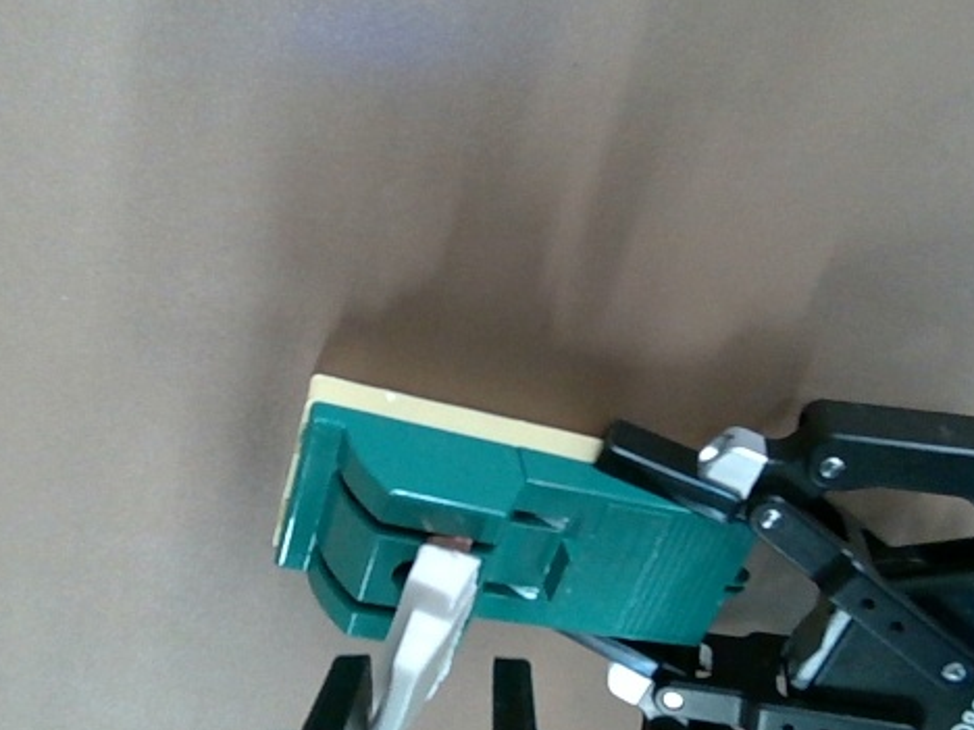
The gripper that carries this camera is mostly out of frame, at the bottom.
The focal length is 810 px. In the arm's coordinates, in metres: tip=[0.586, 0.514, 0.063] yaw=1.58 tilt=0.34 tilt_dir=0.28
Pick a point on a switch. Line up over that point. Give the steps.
Switch: at (506, 527)
Where the gripper would land: (436, 705)
Gap right in the picture ≈ 0.019 m
Gap up in the picture ≈ 0.020 m
Picture right, in the arm's axes = (cos(yaw), sin(yaw)) = (cos(1.58), sin(1.58)) = (-0.009, 1.000)
Picture up, in the arm's axes = (-sin(yaw), cos(yaw)) = (-1.000, -0.009)
Move = gap right × picture right + gap up × picture up = 0.019 × (-0.009, 1.000) + 0.020 × (-1.000, -0.009) = (-0.020, 0.019) m
New position = tip + move = (0.586, 0.514) + (-0.020, 0.019) = (0.566, 0.533) m
Distance to move = √((-0.020)² + 0.019²) = 0.028 m
Lined up to begin with (within 0.02 m)? 0.028 ≥ 0.02, so no
